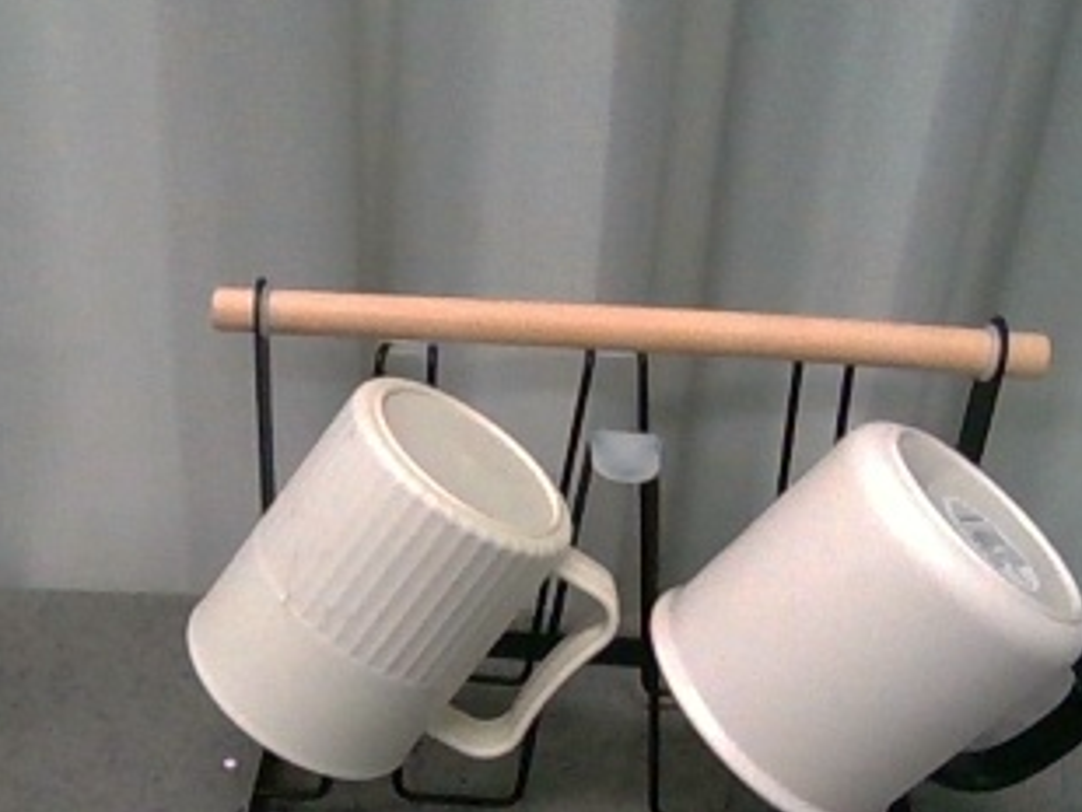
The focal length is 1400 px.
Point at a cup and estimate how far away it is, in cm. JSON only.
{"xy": [414, 530], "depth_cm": 37.5}
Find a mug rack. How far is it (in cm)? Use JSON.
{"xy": [611, 799], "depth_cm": 49.8}
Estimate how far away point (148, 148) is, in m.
0.50
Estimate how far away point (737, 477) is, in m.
0.49
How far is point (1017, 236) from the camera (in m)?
0.55
